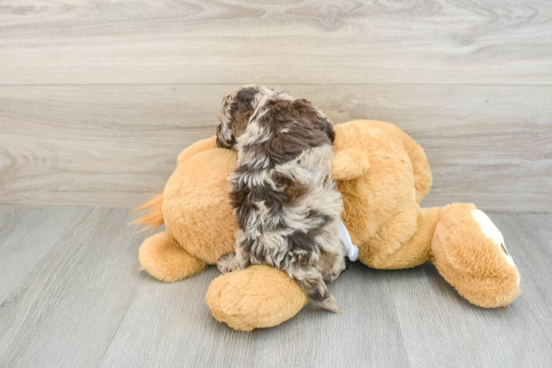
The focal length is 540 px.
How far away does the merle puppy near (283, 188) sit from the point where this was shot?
55.4 centimeters
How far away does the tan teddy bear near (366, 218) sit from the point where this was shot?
59.2 centimeters
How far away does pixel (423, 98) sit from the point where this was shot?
70.6 centimeters
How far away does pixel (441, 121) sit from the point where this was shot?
71.7 centimeters
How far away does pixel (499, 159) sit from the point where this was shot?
73.7 centimeters
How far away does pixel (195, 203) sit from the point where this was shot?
62.1 centimeters
